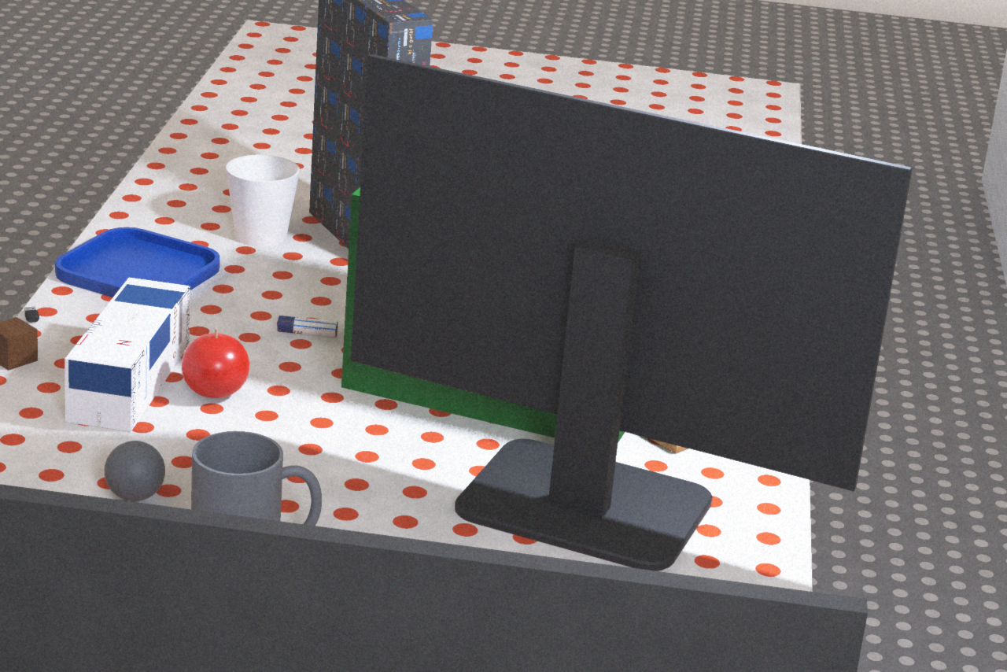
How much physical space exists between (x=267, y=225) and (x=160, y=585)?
0.949 meters

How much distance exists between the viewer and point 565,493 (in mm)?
2028

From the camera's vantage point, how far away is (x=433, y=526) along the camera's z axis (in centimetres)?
200.4

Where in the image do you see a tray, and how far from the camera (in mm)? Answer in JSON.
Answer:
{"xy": [135, 260], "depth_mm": 2484}

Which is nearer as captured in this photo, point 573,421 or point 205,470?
point 205,470

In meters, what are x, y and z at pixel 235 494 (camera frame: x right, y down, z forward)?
(-0.232, 0.137, 1.842)

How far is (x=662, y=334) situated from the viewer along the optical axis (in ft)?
6.409

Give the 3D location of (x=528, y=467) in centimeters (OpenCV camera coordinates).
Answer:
(2.4, 13.0, 210.1)

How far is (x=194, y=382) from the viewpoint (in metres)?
2.170

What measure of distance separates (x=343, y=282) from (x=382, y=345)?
422 millimetres

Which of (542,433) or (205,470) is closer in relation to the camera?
(205,470)

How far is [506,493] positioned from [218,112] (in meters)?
1.090

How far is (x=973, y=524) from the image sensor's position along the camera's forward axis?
3.787 metres

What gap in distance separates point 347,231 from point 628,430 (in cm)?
67.1

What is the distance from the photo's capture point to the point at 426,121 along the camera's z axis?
1.961 meters

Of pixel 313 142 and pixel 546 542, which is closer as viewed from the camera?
pixel 546 542

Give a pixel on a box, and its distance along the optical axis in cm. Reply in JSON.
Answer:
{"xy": [127, 354], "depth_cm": 211.4}

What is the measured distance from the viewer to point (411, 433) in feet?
7.102

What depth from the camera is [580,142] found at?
6.267 feet
